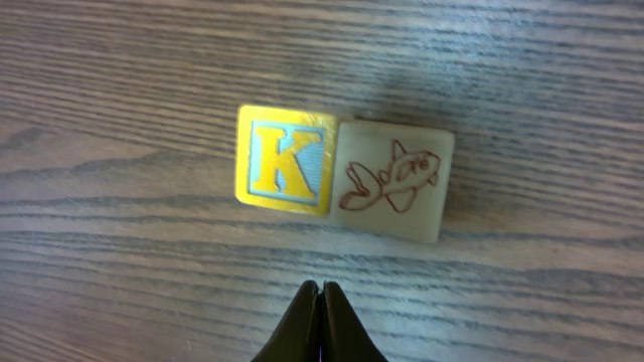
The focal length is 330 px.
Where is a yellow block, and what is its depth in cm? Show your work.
Position in the image: (285, 136)
Opposite edges: (278, 208), (289, 109)
Size in pixels = sqrt((289 - 278)^2 + (208 - 109)^2) = 100 px
Physical size ≈ 2.9 cm
Depth = focal length * physical size / size in pixels = 330 * 2.9 / 100 = 9.6 cm
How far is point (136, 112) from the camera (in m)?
0.142
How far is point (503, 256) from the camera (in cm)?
11.3
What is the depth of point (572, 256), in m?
0.107
